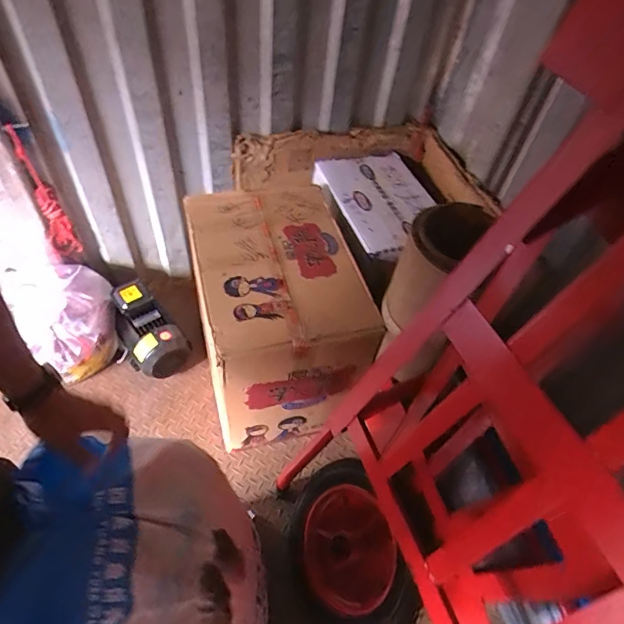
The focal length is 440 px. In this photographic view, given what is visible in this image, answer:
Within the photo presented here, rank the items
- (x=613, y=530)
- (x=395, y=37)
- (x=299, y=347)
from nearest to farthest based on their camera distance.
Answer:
(x=613, y=530) → (x=299, y=347) → (x=395, y=37)

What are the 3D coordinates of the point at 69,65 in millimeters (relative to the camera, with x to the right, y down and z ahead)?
(-585, -595, 1063)

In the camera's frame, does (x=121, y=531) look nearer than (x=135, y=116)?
Yes

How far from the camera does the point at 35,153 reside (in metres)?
1.19

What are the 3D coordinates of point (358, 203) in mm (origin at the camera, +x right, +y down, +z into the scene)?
(137, -319, 1298)

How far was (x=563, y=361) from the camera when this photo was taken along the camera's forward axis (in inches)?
28.95

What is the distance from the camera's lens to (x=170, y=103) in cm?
121.9

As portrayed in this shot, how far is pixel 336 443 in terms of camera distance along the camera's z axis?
1.34 meters

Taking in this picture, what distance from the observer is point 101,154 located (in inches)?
49.88

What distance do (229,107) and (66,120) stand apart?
1.410 ft

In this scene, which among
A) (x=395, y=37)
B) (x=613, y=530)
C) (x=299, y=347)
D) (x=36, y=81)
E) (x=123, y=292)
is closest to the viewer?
(x=613, y=530)

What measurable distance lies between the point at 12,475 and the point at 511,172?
1438mm

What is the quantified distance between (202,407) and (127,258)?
0.59 meters

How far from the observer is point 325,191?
4.365ft

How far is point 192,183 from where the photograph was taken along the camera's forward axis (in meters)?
1.40

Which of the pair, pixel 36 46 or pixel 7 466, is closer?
pixel 7 466

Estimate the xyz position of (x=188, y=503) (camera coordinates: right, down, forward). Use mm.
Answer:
(-188, 292, 674)

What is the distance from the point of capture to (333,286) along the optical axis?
1.08m

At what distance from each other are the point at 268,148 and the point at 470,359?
1008 millimetres

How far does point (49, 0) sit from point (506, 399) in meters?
1.22

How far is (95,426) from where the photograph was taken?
0.60 metres

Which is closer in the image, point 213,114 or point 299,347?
point 299,347

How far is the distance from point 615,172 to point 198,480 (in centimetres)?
68.3
